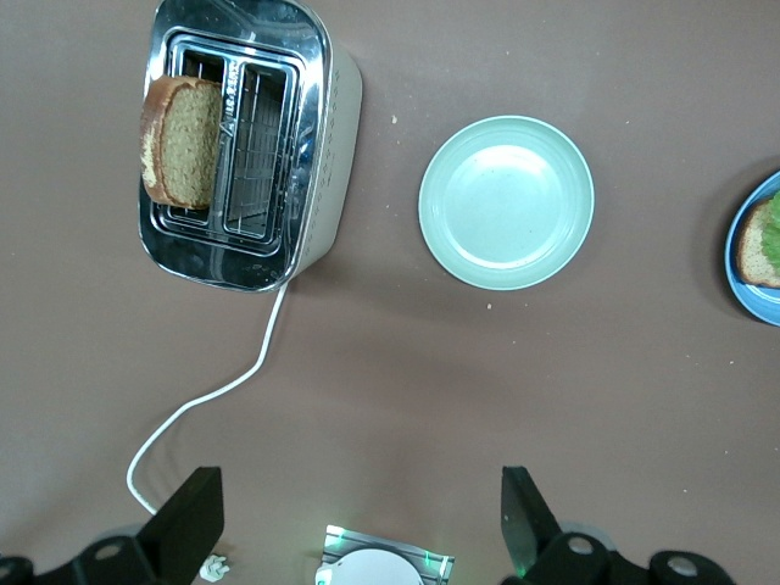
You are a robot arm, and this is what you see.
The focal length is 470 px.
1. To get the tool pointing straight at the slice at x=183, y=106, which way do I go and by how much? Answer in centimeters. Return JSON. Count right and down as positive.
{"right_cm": -15.5, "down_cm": -19.3}
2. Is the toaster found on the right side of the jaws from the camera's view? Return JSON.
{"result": false}
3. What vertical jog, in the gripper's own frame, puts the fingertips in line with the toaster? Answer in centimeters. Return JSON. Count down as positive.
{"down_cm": -21.3}
